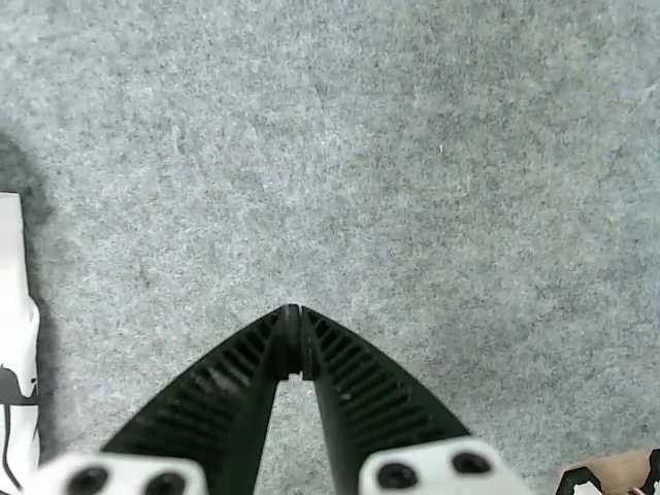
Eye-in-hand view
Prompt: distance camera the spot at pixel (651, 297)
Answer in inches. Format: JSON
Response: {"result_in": 9.9}

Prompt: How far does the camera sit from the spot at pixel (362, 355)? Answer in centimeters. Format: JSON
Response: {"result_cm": 10.8}

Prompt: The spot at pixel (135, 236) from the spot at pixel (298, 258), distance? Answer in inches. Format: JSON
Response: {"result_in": 3.3}

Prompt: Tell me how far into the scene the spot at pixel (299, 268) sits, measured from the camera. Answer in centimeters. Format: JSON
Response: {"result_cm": 24.6}

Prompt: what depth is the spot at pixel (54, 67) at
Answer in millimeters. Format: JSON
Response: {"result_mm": 231}

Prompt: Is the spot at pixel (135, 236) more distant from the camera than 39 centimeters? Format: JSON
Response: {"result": false}

